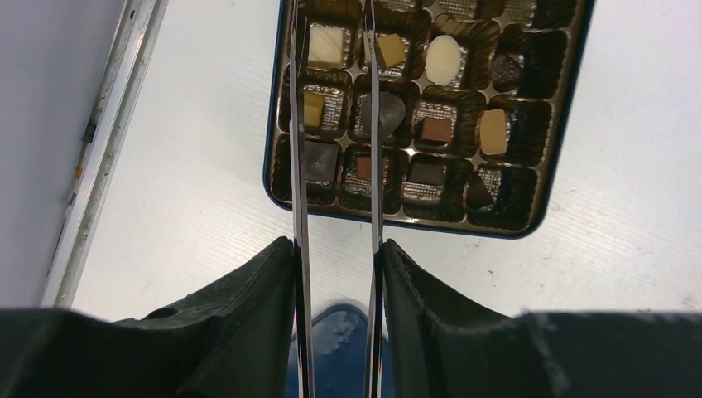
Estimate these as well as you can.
Q: How far left or right should I steer the arm to line up with the round cream-white chocolate in inches? A rough figure will do. Format: JSON Positive means right.
A: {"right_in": 3}
Q: How far to the left or right of where the gripper is pointing is the tray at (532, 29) in inches? A rough figure will do. Format: JSON Count right as positive.
A: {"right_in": 5}
Q: Advance the TCP 3 inches along its approach direction: would it remain short of the round cream-white chocolate? Format: JSON
A: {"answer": true}
